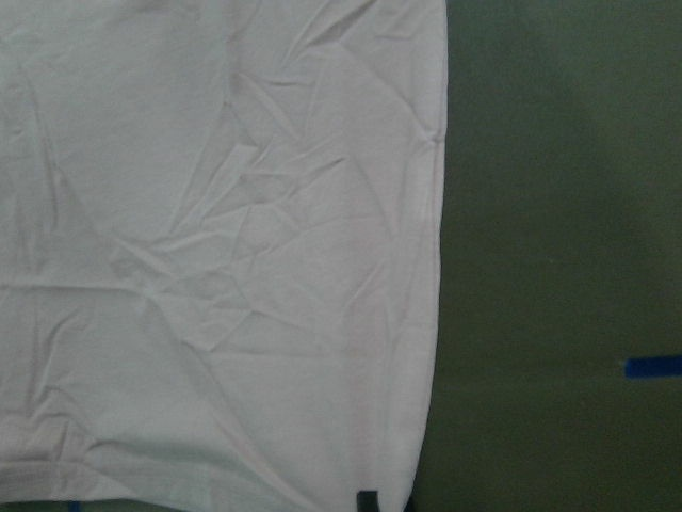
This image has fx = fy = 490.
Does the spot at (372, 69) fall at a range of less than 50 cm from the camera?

Yes.

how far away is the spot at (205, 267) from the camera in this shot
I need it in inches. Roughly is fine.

11 in.

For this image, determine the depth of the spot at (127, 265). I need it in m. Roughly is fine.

0.28 m.

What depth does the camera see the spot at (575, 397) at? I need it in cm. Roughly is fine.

24 cm.

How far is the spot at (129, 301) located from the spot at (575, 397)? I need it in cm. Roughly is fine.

24 cm.

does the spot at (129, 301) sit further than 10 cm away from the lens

Yes.

